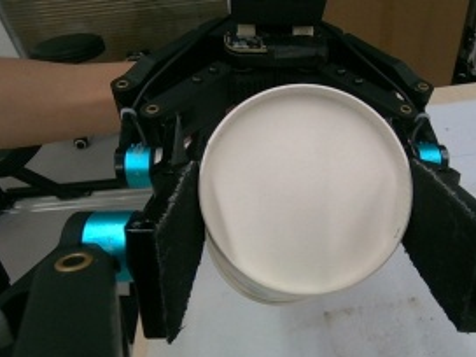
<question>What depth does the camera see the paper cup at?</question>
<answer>9.9 centimeters</answer>
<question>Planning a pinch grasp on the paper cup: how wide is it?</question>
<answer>5.4 centimeters</answer>
